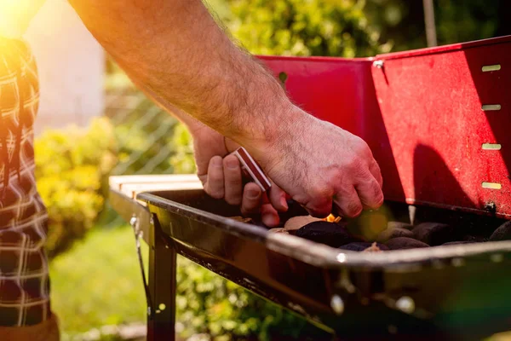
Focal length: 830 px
The distance between the lens and the charcoal @ (x=326, y=234) is 27.1 inches.
